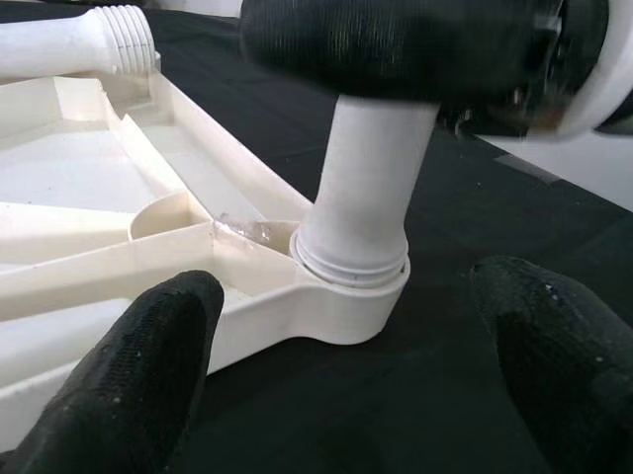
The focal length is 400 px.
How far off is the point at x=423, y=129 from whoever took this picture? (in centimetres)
About 13.8 centimetres.

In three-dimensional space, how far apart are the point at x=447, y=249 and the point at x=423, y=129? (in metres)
Approximately 0.138 metres.

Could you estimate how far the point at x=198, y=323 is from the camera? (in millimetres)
The point at x=198, y=323 sits about 81 millimetres away.

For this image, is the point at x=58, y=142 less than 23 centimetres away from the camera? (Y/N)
N

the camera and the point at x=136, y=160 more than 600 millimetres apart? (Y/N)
N

